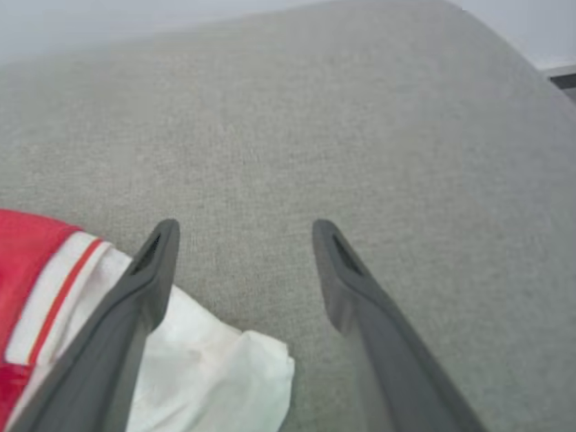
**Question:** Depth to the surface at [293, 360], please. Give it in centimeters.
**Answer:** 15.6 centimeters

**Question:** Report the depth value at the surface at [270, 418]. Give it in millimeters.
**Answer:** 143 millimeters

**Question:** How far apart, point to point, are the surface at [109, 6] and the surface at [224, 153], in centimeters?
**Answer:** 42.5 centimeters

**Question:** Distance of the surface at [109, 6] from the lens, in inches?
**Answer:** 18.2 inches

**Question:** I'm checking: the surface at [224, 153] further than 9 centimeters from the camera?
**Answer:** yes

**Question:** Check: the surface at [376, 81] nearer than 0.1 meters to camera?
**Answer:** no

